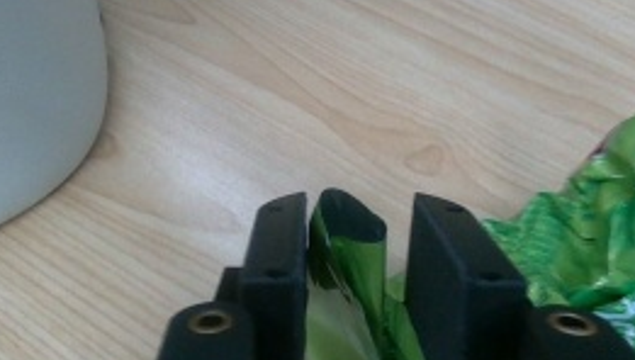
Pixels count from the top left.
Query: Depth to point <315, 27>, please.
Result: 0.22 m from the camera.
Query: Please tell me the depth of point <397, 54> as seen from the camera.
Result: Around 0.21 m.
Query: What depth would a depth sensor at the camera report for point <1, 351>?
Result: Its depth is about 0.14 m.
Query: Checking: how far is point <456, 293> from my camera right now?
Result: Around 0.08 m.
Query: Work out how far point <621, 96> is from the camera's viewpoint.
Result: About 0.21 m from the camera.
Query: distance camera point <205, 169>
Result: It's about 0.18 m away.
